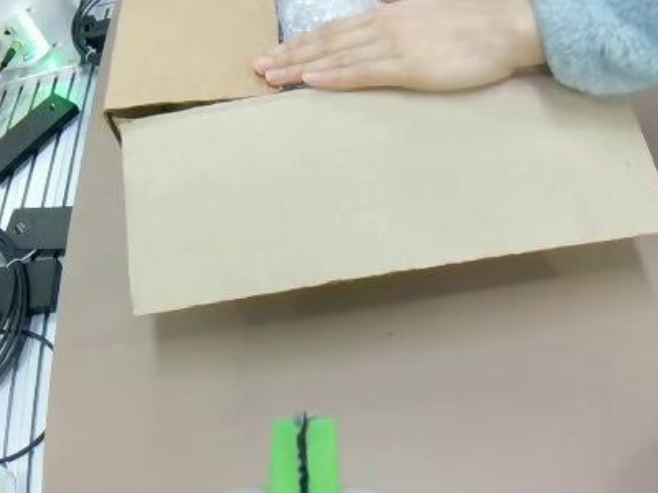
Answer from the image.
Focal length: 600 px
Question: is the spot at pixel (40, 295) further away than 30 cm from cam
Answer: Yep

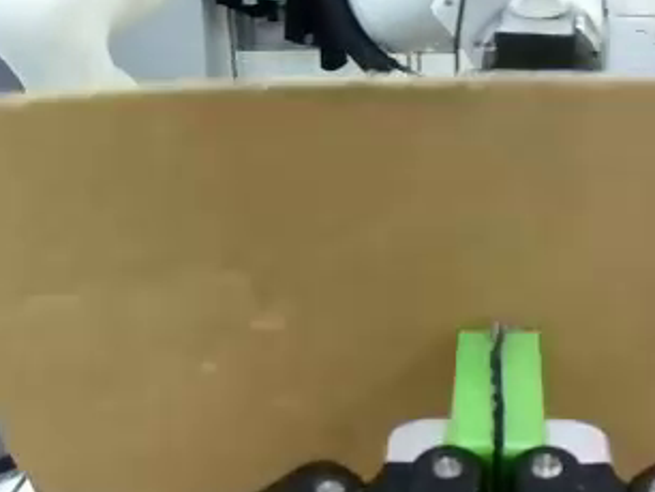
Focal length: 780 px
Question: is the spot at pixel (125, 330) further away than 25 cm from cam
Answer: Nope

